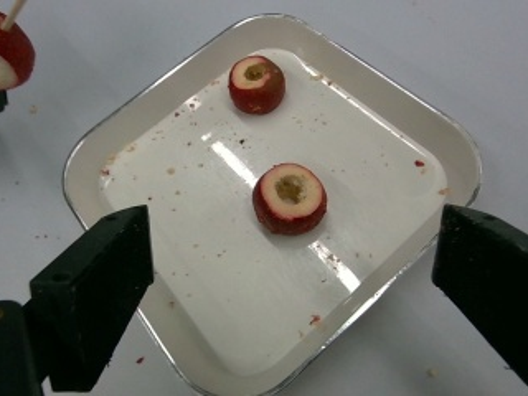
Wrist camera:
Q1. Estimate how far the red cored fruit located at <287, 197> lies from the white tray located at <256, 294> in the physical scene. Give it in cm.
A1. 4 cm

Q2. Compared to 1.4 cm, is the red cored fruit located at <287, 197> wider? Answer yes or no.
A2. yes

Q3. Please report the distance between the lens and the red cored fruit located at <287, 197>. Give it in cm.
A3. 15 cm

